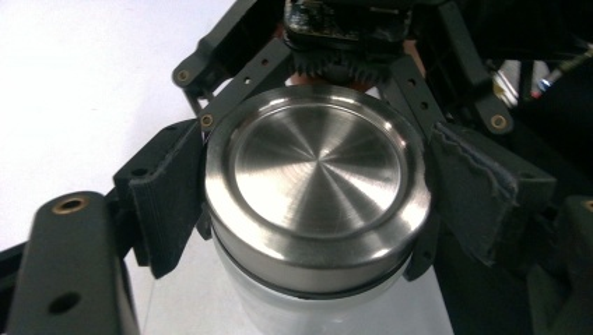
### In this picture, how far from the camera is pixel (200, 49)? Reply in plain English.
11.8 cm from the camera.

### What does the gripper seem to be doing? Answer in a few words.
Gripping a round lidded container

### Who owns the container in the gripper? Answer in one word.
Unknown

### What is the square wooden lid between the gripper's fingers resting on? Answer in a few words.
The lid is round and metal, on a white container

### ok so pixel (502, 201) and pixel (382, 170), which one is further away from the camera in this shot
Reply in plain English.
I'd go with pixel (382, 170).

